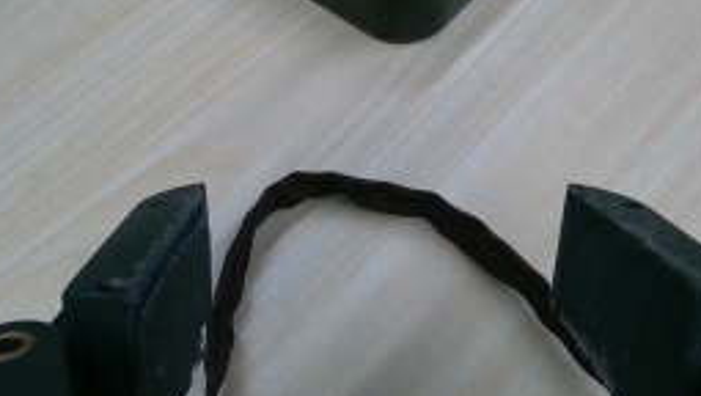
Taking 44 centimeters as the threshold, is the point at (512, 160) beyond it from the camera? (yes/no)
No
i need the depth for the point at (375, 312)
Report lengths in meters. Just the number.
0.163
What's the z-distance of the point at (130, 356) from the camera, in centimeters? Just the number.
6.8
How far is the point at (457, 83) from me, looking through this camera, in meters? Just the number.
0.195
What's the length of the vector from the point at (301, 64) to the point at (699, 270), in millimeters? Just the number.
150
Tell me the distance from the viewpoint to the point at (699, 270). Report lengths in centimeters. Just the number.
7.6
